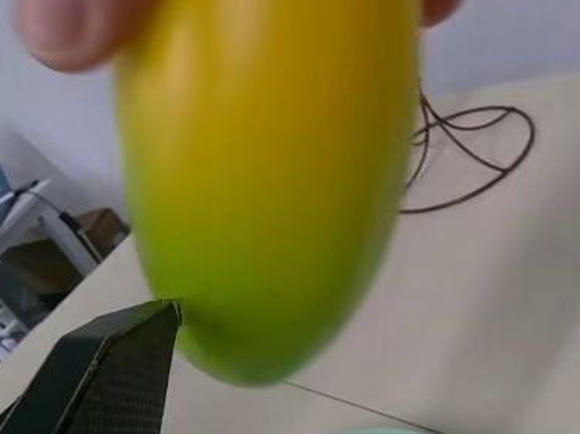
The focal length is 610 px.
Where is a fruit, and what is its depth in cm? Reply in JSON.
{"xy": [270, 138], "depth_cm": 7.7}
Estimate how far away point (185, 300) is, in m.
0.098
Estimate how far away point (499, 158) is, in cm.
51.7
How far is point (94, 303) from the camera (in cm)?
75.4
